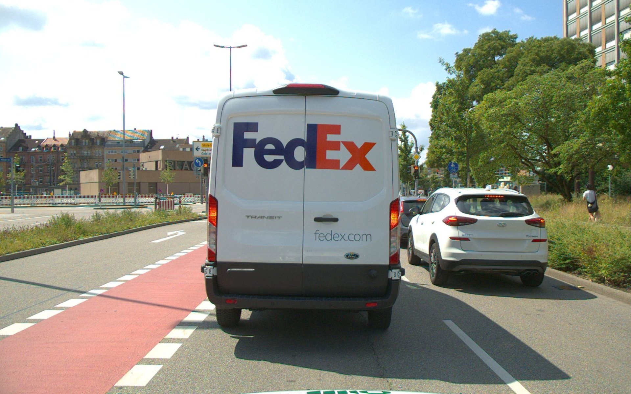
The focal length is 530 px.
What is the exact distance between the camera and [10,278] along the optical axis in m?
9.18

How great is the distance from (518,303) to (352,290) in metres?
3.62

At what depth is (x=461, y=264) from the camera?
8534 millimetres

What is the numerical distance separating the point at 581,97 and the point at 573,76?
1.26 metres

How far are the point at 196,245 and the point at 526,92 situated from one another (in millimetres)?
23639

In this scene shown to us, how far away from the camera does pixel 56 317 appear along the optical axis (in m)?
6.40

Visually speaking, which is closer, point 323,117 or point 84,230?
point 323,117

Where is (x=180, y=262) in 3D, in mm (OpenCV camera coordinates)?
(-3032, 1418, 11464)

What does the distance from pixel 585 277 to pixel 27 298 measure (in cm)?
916

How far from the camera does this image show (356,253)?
5.10 m

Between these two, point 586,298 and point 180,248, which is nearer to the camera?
point 586,298

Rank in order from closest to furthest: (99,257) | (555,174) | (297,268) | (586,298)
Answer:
(297,268) → (586,298) → (99,257) → (555,174)

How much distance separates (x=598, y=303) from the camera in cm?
775

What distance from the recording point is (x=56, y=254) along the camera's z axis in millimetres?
12489

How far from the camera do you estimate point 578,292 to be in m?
8.69

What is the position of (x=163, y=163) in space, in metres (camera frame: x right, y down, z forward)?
(-23.63, -4.36, 79.58)

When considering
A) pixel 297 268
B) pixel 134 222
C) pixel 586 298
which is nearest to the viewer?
pixel 297 268

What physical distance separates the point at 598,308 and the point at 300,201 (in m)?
4.81

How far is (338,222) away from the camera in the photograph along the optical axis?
202 inches

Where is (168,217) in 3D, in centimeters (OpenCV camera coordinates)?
(-754, 111, 2624)

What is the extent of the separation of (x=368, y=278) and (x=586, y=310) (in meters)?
3.97

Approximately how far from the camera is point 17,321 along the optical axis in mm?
6168
